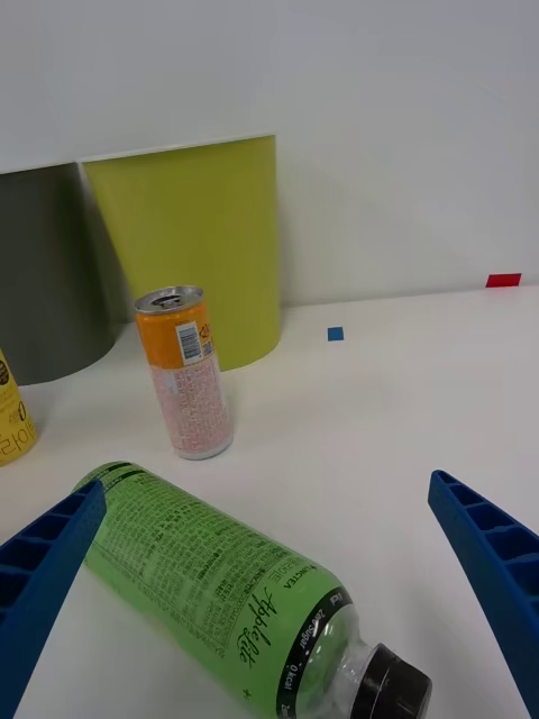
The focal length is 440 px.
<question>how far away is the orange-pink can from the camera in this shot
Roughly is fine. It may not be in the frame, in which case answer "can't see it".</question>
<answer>about 32 cm</answer>
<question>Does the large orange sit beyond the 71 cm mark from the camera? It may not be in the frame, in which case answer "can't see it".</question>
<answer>can't see it</answer>
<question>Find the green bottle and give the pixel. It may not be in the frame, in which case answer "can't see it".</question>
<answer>column 236, row 591</answer>
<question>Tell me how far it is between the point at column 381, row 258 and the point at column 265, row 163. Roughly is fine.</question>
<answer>about 25 cm</answer>
